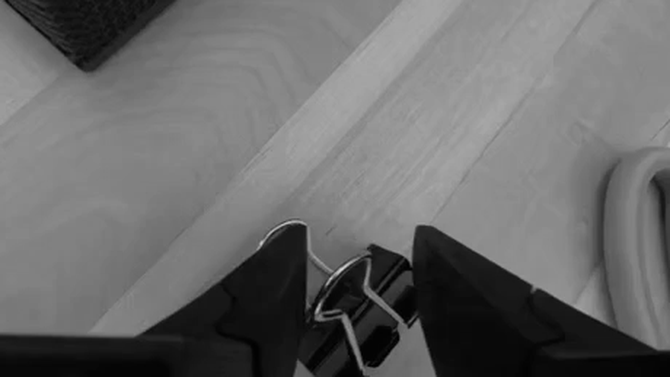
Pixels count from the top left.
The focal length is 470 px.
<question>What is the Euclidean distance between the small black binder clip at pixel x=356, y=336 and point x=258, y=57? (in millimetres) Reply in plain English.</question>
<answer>Between the small black binder clip at pixel x=356, y=336 and point x=258, y=57, the distance is 76 mm.</answer>
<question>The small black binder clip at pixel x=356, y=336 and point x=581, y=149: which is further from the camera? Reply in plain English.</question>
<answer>Between the small black binder clip at pixel x=356, y=336 and point x=581, y=149, the greater distance from the camera belongs to point x=581, y=149.</answer>
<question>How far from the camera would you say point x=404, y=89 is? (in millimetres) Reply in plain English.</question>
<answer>In camera coordinates, point x=404, y=89 has a depth of 135 mm.</answer>
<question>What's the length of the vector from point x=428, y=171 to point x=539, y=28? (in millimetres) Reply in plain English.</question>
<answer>The vector from point x=428, y=171 to point x=539, y=28 has a length of 64 mm.</answer>
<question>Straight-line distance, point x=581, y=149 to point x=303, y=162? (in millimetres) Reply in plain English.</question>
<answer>The estimated distance from point x=303, y=162 to point x=581, y=149 is 88 mm.</answer>
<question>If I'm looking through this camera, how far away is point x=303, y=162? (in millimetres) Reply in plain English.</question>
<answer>From the lens, point x=303, y=162 is about 123 mm away.</answer>
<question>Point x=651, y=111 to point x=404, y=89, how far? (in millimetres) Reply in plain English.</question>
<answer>The straight-line distance between point x=651, y=111 and point x=404, y=89 is 88 mm.</answer>
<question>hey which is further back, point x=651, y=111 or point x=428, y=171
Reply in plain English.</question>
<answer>Measured from the camera, the farther of point x=651, y=111 and point x=428, y=171 is point x=651, y=111.</answer>
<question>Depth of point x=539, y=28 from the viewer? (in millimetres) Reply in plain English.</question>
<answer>Point x=539, y=28 appears at a camera distance of 152 mm.</answer>
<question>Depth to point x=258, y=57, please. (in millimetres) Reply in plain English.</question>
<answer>From the lens, point x=258, y=57 is about 124 mm away.</answer>
